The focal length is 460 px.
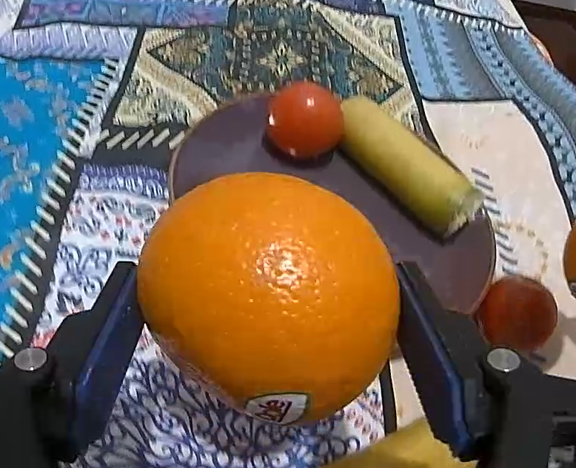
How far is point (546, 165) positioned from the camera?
30.8 centimetres

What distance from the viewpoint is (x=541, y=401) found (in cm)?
6.6

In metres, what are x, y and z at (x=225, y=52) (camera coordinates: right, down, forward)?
(-0.048, -0.138, 0.326)

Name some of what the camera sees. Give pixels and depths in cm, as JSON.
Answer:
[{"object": "red tomato", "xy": [517, 310], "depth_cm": 21.1}, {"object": "big orange", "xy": [269, 292], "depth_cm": 8.8}]

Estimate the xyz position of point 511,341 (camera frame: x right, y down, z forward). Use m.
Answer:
(0.114, 0.060, 0.211)

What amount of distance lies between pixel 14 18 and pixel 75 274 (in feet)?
0.902

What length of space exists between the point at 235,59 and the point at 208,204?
0.876 feet

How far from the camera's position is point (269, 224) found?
0.307 feet

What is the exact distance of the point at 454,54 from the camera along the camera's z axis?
398mm

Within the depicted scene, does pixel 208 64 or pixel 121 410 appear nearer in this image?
pixel 121 410

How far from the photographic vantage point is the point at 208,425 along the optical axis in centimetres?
18.0

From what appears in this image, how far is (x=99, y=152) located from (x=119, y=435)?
6.48 inches

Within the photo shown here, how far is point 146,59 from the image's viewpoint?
31.5cm

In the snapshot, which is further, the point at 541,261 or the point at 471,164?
the point at 471,164

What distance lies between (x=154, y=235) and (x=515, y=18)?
0.569m

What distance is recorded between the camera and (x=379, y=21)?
0.389 m

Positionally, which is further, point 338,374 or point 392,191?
point 392,191

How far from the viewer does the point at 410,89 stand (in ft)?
1.180
